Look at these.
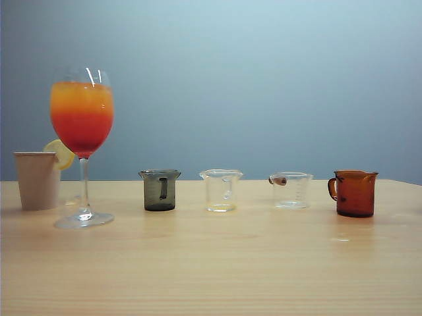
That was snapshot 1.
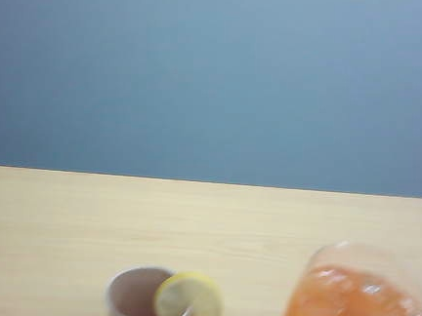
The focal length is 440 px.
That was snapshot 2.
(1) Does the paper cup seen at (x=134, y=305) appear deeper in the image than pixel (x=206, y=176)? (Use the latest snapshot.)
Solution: no
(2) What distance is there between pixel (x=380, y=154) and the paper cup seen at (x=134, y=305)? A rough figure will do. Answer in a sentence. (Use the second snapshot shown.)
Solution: The distance separating pixel (x=380, y=154) and the paper cup seen at (x=134, y=305) is roughly 55 cm.
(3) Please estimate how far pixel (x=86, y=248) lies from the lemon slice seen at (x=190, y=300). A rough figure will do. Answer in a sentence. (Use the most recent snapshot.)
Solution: A string stretched from pixel (x=86, y=248) to the lemon slice seen at (x=190, y=300) would measure 25 cm.
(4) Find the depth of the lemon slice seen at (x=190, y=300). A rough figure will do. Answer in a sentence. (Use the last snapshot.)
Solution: Seen from the camera, the lemon slice seen at (x=190, y=300) lies at a depth of 36 cm.
